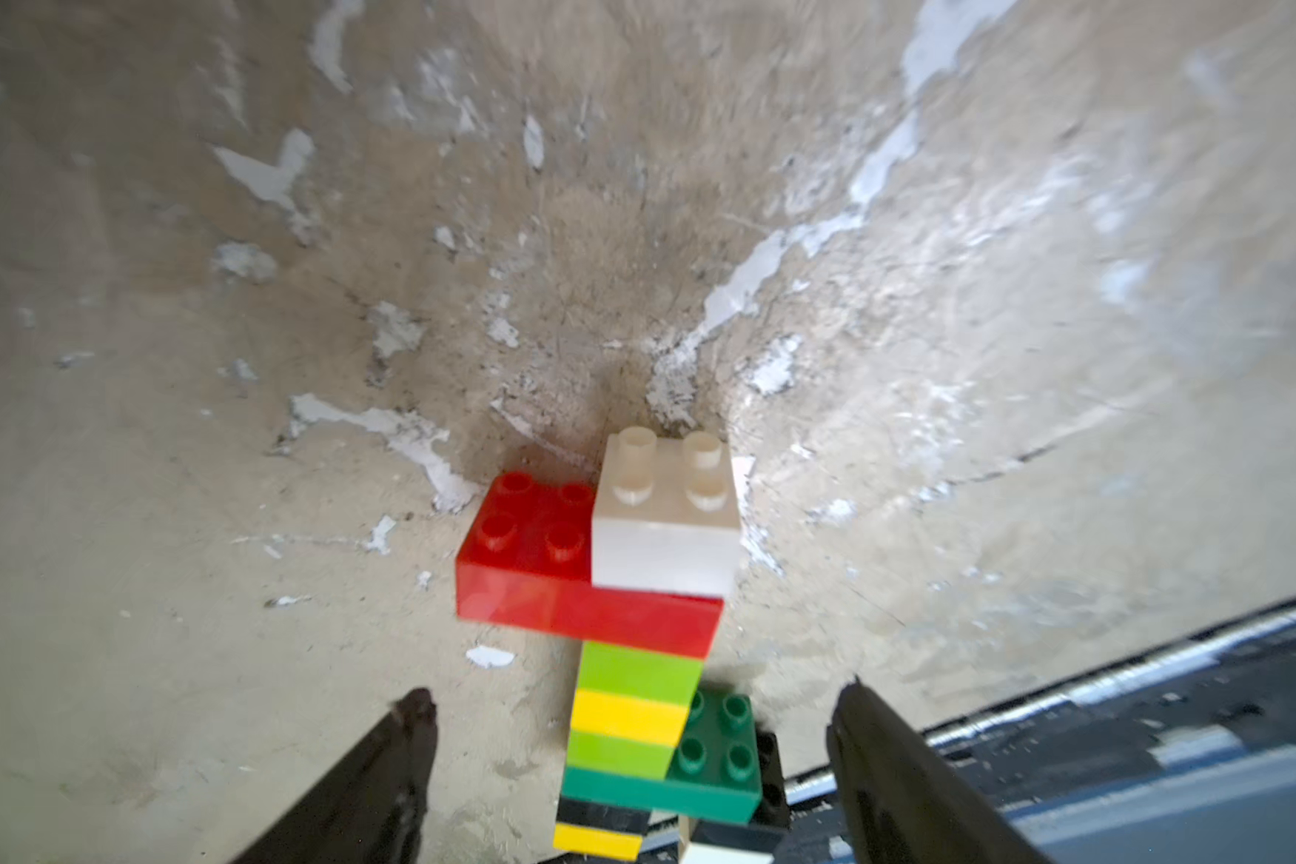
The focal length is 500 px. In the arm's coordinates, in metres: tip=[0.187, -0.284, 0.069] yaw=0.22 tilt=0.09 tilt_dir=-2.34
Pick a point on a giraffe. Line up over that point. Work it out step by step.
Giraffe: at (636, 692)
Where the gripper would land: (654, 607)
Error right in the image ≈ -0.004 m
Error up in the image ≈ -0.033 m
Image right, in the arm's axes = (cos(yaw), sin(yaw)) = (cos(0.22), sin(0.22)) = (0.976, 0.218)
Image up, in the arm's axes = (-sin(yaw), cos(yaw)) = (-0.218, 0.976)
Move = error right × image right + error up × image up = -0.004 × (0.976, 0.218) + (-0.033) × (-0.218, 0.976) = (0.003, -0.033) m
Goal = tip + move = (0.187, -0.284) + (0.003, -0.033) = (0.190, -0.317) m
Distance to move = √(0.003² + (-0.033)²) = 0.033 m
Already lined up (within 0.02 m)? 0.033 ≥ 0.02, so no
